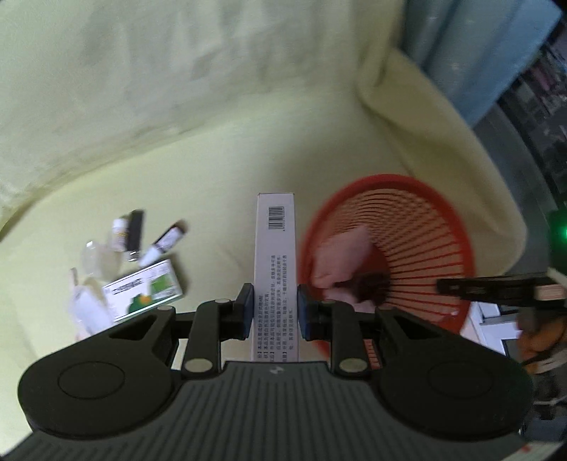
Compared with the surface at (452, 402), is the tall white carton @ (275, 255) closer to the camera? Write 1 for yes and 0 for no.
0
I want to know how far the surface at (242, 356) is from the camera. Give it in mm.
~355 mm
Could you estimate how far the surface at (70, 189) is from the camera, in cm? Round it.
~37 cm
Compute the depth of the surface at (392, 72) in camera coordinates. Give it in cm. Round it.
~46 cm
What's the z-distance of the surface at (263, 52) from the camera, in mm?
~346 mm
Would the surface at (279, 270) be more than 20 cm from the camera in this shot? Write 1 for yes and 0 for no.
0
